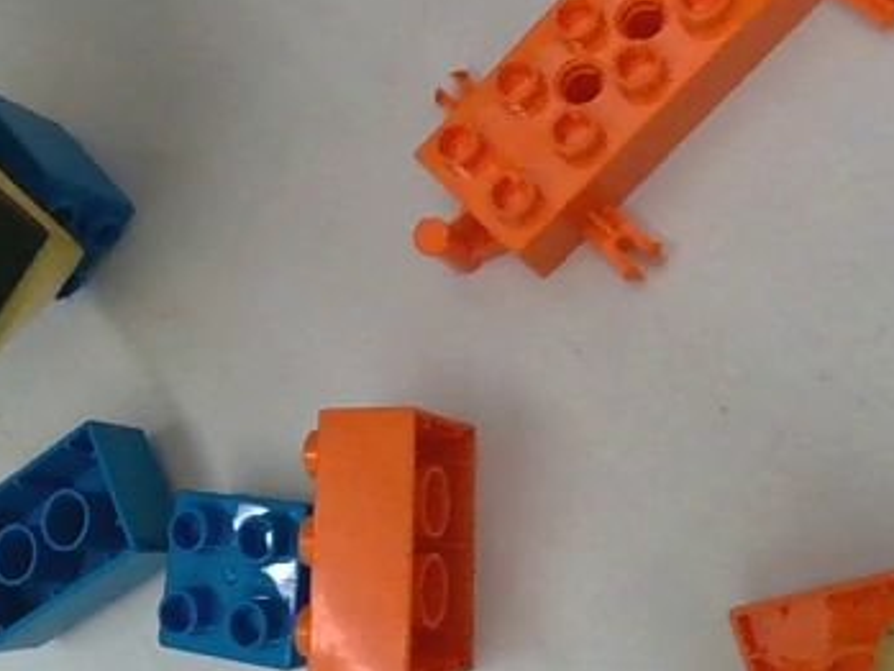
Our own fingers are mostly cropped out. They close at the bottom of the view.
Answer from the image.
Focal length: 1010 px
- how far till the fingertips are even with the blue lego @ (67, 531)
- Something like 105 millimeters.
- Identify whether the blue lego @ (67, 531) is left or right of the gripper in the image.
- Left, that's it.
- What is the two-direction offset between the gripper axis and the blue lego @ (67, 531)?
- Move the gripper 65 millimeters to the left and 70 millimeters down.
